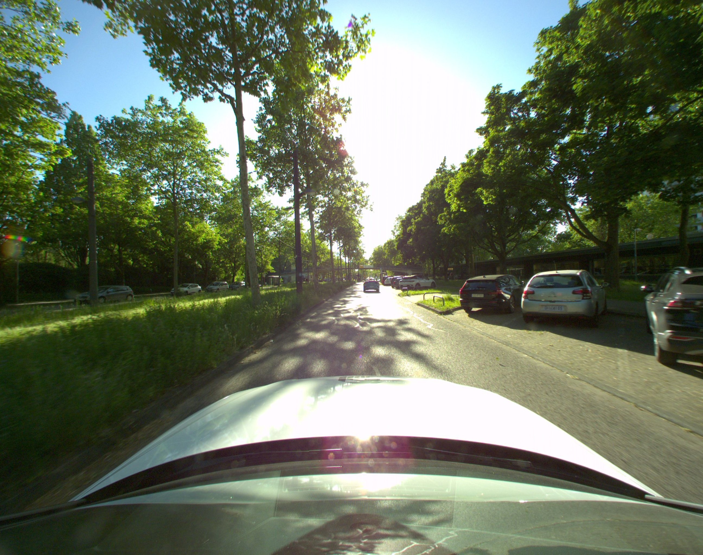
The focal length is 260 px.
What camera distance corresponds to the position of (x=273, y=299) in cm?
945

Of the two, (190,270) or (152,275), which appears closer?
(152,275)

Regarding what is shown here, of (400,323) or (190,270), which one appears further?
(190,270)

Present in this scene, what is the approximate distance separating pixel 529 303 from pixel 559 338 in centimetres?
179

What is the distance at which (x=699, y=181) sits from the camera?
1329cm

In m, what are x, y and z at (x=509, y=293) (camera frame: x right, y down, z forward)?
(5.55, 0.63, 9.53)

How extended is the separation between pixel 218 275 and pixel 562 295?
6021 centimetres

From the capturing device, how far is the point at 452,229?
71.8 ft

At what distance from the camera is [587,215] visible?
10.4 metres

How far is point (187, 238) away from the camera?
32.9 metres

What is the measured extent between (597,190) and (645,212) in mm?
55355

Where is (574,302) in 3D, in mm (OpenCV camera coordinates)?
(5705, 687, 6869)

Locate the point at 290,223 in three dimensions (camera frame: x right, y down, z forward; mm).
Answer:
(-12685, -9955, 50681)

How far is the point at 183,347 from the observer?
4259 mm

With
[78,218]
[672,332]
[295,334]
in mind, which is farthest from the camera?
[78,218]

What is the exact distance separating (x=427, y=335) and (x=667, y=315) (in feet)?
13.8

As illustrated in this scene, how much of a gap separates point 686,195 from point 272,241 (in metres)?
44.0

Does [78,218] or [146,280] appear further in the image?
[146,280]

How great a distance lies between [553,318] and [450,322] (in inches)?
124

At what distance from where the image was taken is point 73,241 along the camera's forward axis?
29.9 m

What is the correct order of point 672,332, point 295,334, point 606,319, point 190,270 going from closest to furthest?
point 672,332 < point 295,334 < point 606,319 < point 190,270

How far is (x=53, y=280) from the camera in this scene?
89.7ft

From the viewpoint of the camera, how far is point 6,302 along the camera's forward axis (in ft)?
60.3
